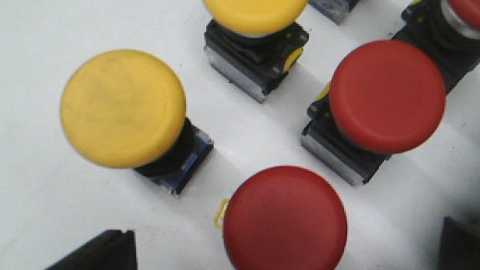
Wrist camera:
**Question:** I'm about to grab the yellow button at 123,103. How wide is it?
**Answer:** 3.7 cm

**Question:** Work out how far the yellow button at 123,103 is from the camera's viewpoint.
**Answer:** 14.1 cm

